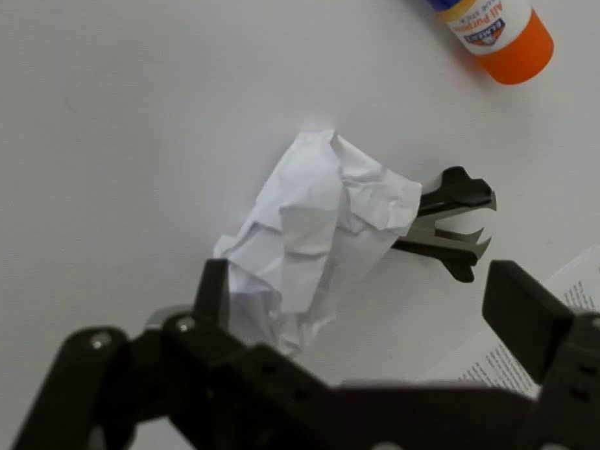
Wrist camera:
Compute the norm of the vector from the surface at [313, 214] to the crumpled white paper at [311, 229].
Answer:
0.5 centimetres
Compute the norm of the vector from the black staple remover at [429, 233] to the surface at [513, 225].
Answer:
8.7 centimetres
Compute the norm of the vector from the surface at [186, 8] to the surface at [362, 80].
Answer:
8.0 centimetres
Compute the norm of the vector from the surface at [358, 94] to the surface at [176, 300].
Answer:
12.5 centimetres
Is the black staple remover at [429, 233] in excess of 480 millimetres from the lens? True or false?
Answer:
false
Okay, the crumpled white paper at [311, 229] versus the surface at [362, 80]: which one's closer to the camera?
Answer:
the crumpled white paper at [311, 229]
